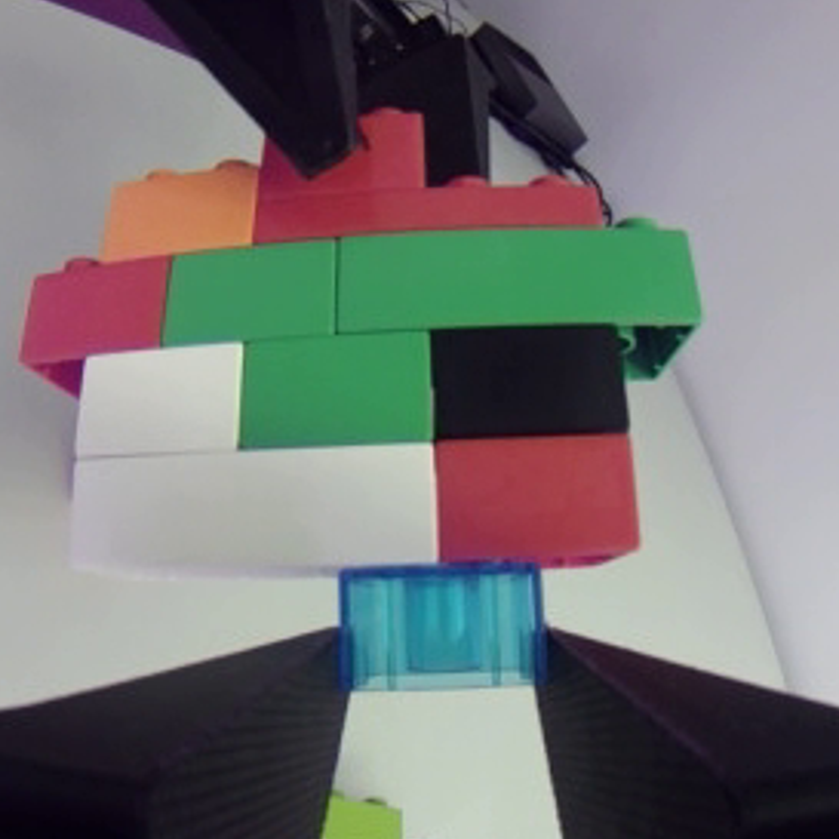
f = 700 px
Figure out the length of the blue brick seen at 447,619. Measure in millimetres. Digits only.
31
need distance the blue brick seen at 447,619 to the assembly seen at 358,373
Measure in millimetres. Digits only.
41
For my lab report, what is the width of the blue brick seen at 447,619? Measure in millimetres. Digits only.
19
